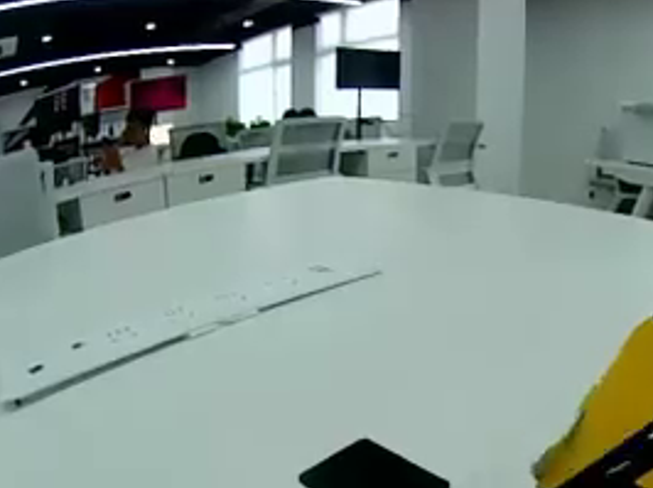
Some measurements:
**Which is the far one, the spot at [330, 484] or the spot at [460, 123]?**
spot at [460, 123]

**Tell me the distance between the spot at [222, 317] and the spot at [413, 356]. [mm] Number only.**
141

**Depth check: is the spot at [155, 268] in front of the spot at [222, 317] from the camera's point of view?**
no

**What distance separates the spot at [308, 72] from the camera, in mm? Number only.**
6585

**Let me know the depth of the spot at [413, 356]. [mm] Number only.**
265

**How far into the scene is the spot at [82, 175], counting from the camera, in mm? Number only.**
3378

